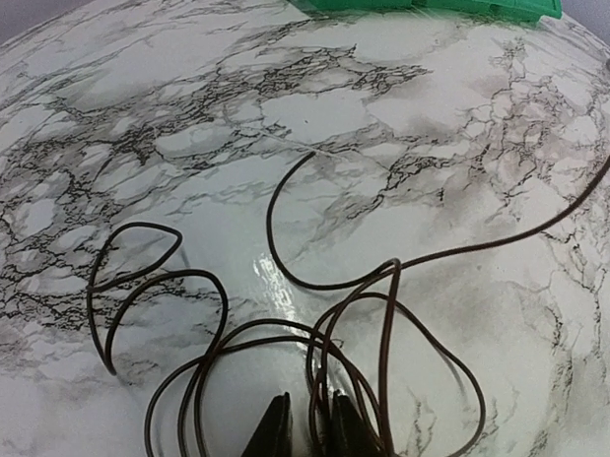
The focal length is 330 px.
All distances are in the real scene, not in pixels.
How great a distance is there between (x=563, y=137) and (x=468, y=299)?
166mm

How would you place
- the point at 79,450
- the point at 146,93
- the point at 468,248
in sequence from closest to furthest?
the point at 79,450 < the point at 468,248 < the point at 146,93

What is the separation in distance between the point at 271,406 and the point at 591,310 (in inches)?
6.08

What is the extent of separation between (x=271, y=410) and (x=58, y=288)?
10.4 cm

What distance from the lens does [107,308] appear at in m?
0.111

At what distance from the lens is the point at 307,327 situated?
0.113m

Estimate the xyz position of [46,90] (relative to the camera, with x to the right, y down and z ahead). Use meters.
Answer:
(-0.195, -0.106, 0.185)

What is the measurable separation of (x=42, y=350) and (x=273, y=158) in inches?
5.22

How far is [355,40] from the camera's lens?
0.219 metres

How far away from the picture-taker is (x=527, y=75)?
0.225 m

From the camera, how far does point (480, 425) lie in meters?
0.094

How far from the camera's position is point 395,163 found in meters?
0.155

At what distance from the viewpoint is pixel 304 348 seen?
0.357 feet

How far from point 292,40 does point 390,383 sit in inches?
8.70

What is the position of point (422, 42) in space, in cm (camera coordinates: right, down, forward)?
(9.3, -15.0, 22.8)

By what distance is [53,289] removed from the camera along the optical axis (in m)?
0.112

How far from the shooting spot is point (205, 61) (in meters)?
0.196

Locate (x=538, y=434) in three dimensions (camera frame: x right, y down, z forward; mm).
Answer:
(92, 80, 90)

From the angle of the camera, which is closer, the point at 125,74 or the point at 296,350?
the point at 296,350

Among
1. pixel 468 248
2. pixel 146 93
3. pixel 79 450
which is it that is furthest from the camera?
pixel 146 93

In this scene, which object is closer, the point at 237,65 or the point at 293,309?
the point at 293,309

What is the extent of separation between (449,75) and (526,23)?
27.1 centimetres

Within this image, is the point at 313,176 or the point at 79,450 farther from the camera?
the point at 313,176
